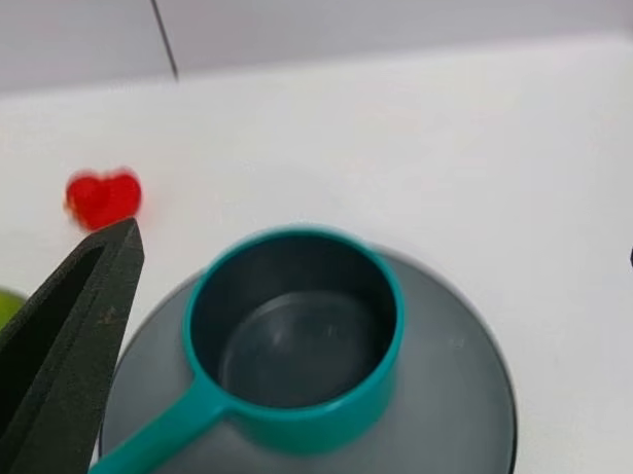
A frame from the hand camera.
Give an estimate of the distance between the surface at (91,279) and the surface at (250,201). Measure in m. ~0.400 meters
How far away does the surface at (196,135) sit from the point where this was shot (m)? ~0.563 meters
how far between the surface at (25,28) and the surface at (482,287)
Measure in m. ~0.425 meters
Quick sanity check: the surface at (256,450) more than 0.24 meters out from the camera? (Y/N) Y
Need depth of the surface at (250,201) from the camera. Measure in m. ~0.508 meters
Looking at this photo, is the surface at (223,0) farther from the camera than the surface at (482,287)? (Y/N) Y
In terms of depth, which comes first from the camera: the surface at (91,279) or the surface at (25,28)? The surface at (91,279)
